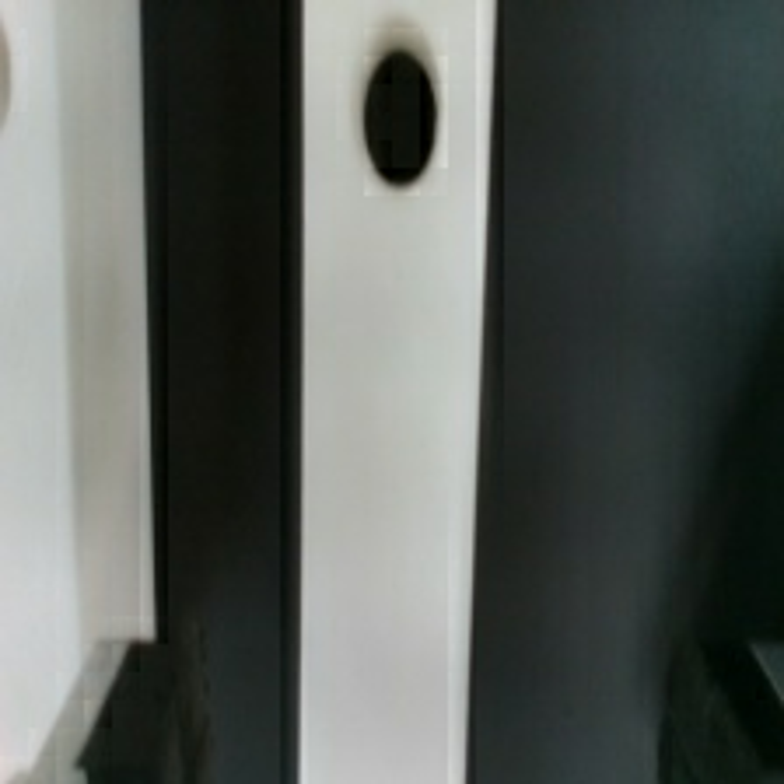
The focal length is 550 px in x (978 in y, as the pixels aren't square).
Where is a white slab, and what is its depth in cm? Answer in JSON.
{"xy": [393, 278], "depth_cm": 9.4}
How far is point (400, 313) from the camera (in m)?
0.095
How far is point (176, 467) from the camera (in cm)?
12.5
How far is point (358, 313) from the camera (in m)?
0.095
